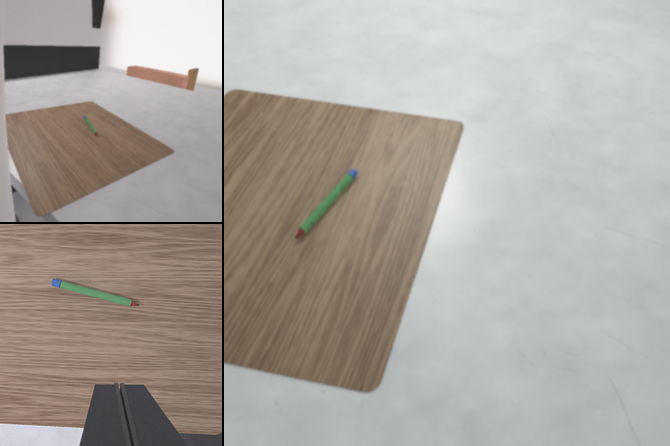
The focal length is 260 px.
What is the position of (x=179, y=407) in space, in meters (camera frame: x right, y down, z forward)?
(0.102, 0.108, 0.394)

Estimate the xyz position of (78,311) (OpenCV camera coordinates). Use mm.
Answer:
(-44, -33, 347)

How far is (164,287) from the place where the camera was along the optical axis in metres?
0.343

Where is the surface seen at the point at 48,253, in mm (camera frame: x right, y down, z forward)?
(-81, -105, 324)

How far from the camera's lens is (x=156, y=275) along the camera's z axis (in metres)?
0.338

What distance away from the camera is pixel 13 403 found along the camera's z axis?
383 mm

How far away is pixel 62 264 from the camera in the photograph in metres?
0.329

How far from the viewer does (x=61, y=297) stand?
34.1cm

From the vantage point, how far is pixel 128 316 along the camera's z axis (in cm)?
35.2

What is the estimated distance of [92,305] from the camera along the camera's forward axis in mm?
346

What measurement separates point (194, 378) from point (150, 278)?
0.525 ft

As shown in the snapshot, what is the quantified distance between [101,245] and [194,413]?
0.920 feet

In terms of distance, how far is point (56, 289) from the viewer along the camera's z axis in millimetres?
338

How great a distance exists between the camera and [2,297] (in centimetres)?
33.7
